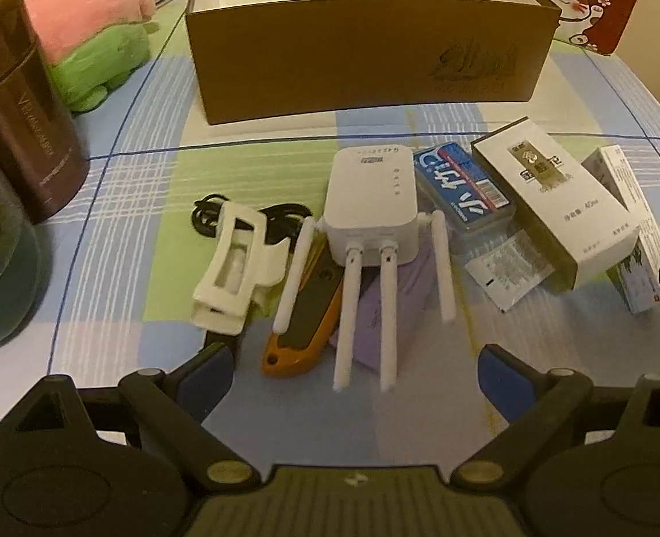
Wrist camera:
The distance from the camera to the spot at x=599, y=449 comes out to 6 cm.
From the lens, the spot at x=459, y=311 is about 28 cm away.
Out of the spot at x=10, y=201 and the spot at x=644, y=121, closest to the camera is the spot at x=10, y=201.
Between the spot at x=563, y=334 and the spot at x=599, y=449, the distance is 24 cm.
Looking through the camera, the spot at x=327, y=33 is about 31 cm away.
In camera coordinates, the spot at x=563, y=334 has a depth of 26 cm.
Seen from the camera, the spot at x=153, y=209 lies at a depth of 33 cm.
